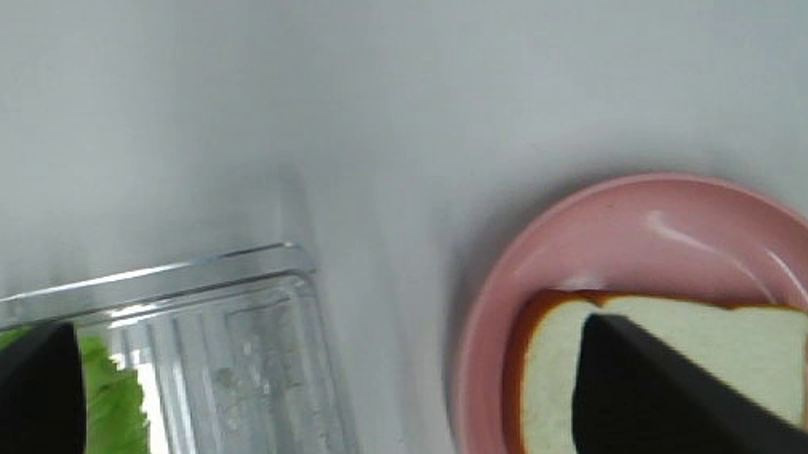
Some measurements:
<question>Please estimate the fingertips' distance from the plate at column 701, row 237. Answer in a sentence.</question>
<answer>Right now, the plate is 31.0 cm from the gripper tips.</answer>
